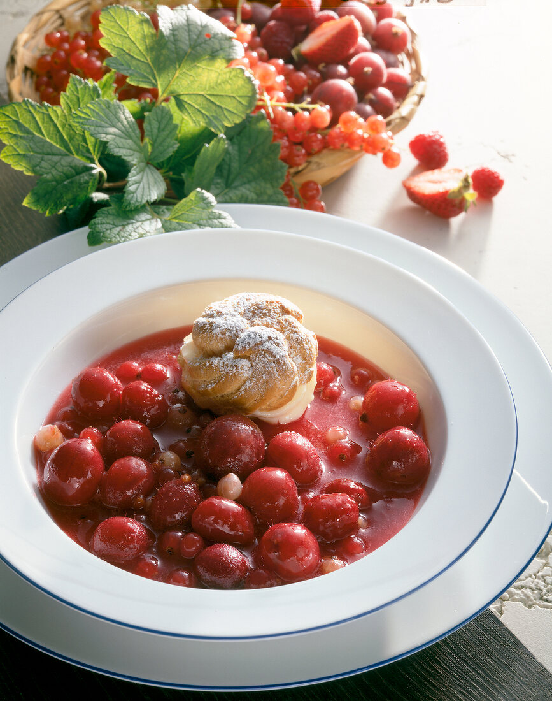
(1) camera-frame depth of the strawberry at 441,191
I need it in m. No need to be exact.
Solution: 0.52 metres
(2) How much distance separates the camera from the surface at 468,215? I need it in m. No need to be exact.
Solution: 0.53 metres
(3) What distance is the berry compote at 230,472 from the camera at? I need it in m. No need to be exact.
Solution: 0.38 metres
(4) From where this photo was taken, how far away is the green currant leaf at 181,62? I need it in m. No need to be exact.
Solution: 0.46 metres
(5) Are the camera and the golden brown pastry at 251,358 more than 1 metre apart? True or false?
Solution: false
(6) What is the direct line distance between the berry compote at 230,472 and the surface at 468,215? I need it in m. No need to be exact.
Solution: 0.23 metres
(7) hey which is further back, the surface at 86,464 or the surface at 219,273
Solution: the surface at 219,273
